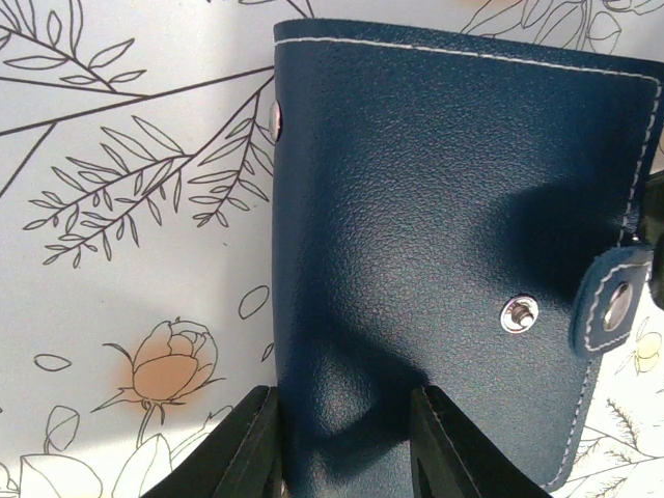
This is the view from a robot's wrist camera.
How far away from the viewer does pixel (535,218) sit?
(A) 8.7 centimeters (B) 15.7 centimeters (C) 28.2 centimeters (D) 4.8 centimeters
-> (A)
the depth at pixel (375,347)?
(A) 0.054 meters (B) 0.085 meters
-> (B)
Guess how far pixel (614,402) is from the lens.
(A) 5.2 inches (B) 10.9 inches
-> (A)
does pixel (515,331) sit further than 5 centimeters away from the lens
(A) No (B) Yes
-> (B)
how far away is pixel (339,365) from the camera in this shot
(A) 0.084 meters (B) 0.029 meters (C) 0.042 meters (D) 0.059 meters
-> (A)
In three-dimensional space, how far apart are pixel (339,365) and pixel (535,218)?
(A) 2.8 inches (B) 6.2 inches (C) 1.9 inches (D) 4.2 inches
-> (C)
